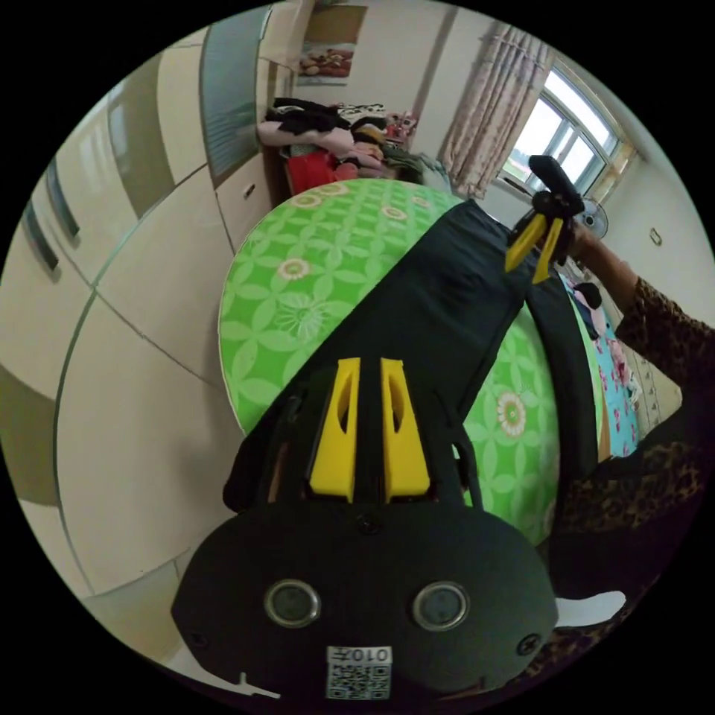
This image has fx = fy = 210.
camera to point 412,345 distance pls
Tell me briefly.
Roughly 303 mm from the viewpoint.
camera to point 230,298 distance pls
Tell me briefly.
Roughly 290 mm from the viewpoint.
camera to point 443,274 distance pls
Tell me briefly.
Roughly 379 mm from the viewpoint.
camera to point 518,345 distance pls
Tell me briefly.
Roughly 356 mm from the viewpoint.
camera to point 530,401 distance pls
Tell me briefly.
Roughly 311 mm from the viewpoint.
camera to point 285,313 distance pls
Tell me briefly.
Roughly 294 mm from the viewpoint.
Depth to point 236,237, please. Answer in a sentence.
I'd say 568 mm.
